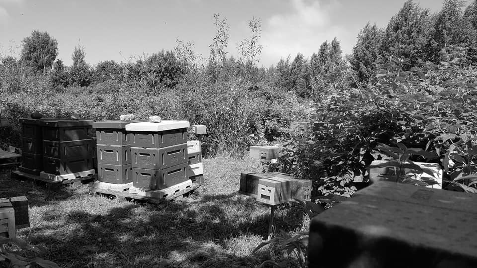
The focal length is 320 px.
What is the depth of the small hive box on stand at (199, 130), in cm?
768.4
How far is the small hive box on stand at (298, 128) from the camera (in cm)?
510.7
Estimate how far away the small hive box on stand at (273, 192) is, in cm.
338.3
